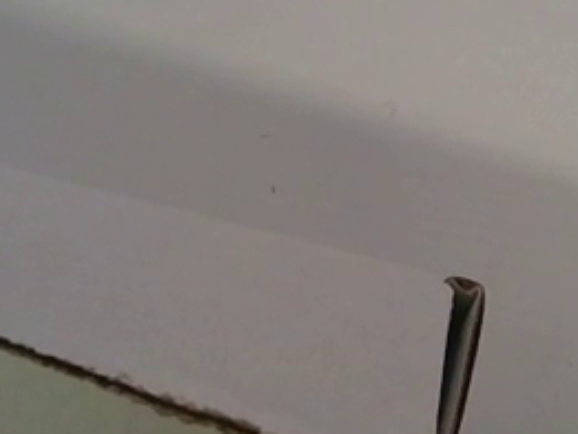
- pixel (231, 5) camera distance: 0.224 m
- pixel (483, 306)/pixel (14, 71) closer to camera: pixel (483, 306)
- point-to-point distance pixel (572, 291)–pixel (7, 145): 0.138 m
